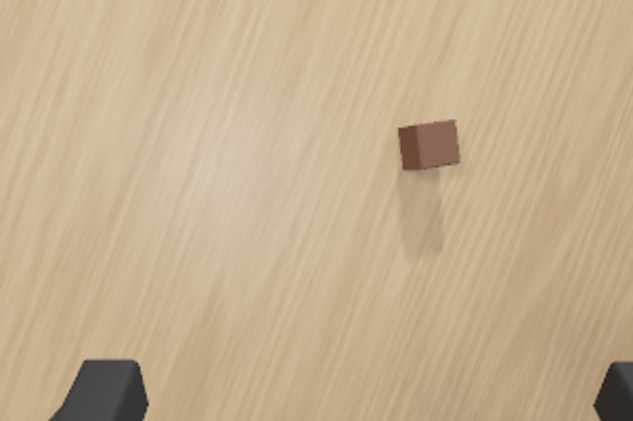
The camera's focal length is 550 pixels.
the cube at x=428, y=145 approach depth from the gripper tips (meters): 0.250
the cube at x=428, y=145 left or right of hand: right
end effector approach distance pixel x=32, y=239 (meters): 0.188
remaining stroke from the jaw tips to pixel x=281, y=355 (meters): 0.189
